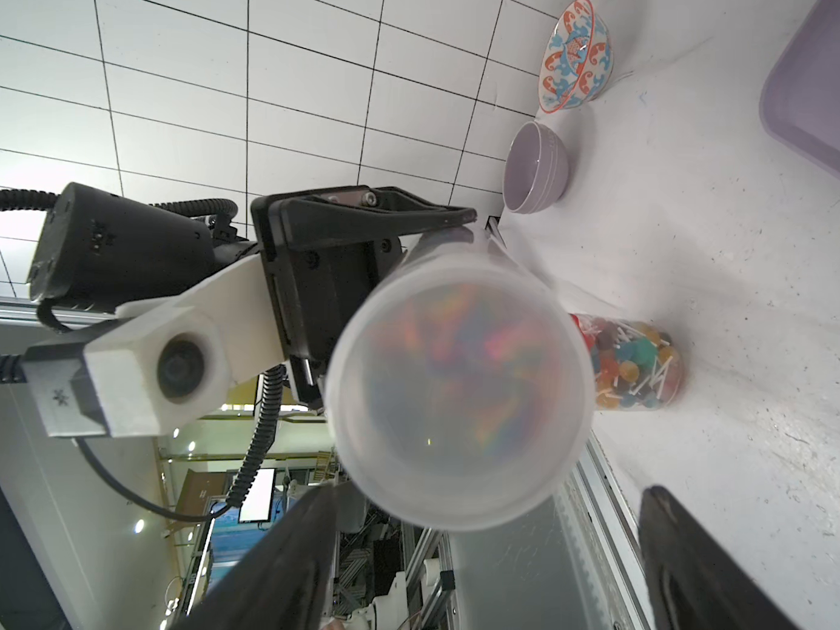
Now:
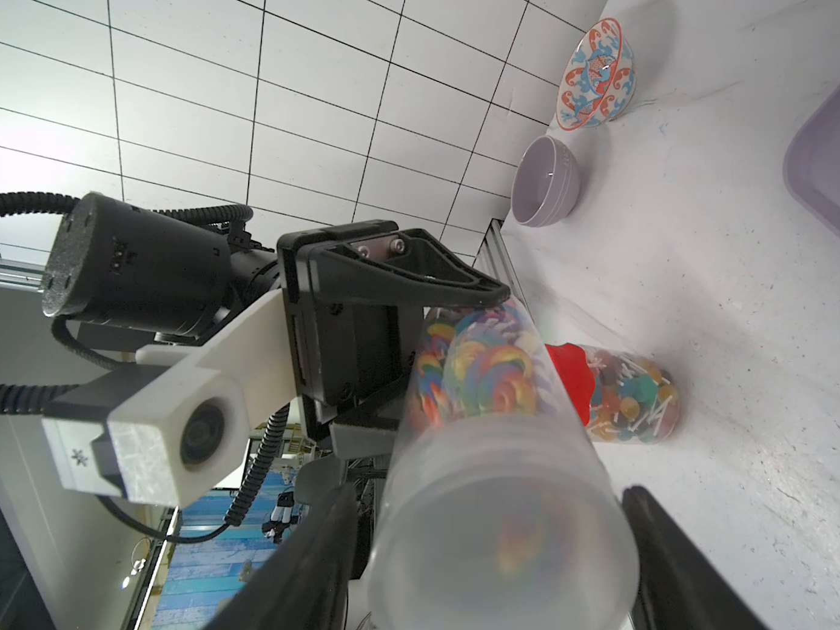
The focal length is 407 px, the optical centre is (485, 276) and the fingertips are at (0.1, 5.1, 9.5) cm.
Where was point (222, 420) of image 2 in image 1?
[201, 360]
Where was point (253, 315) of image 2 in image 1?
[231, 271]
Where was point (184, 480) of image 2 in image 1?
[164, 407]
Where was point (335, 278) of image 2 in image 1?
[306, 223]
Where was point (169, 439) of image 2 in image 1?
[143, 361]
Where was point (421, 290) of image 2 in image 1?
[390, 221]
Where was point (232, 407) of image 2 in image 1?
[210, 345]
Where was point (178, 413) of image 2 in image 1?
[151, 338]
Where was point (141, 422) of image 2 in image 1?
[115, 348]
